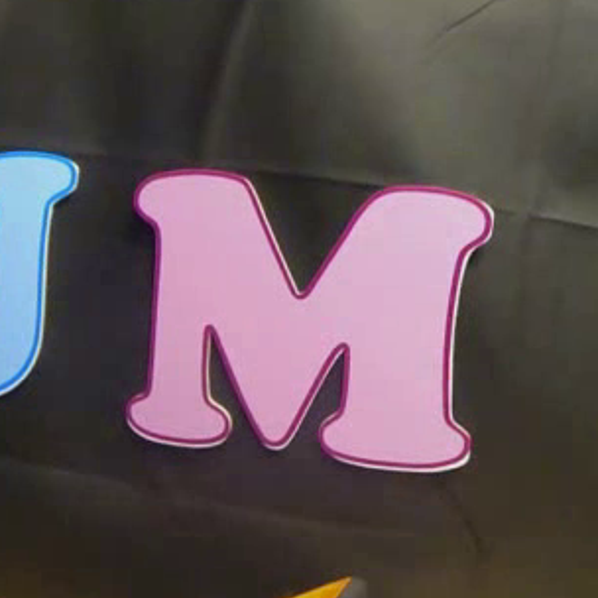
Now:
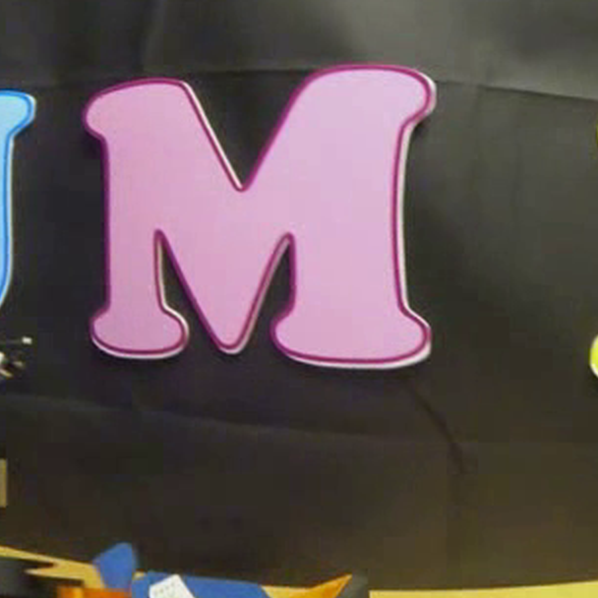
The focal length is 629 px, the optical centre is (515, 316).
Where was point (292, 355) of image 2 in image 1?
[335, 455]
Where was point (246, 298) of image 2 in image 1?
[296, 399]
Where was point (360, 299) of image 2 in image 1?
[409, 410]
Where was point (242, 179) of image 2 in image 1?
[301, 287]
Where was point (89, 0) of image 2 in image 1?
[144, 71]
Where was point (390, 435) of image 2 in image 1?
[420, 530]
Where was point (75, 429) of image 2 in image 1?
[100, 506]
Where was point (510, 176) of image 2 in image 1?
[551, 300]
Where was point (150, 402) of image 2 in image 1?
[182, 485]
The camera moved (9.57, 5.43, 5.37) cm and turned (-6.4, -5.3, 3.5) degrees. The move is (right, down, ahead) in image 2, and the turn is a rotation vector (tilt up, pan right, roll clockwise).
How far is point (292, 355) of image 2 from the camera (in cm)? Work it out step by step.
In image 1: (335, 455)
Lens distortion: too large to triangulate
Depth by eye ≈ 56.5 cm
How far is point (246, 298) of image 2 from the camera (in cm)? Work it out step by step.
In image 1: (296, 399)
Lens distortion: too large to triangulate
Depth by eye ≈ 54.9 cm
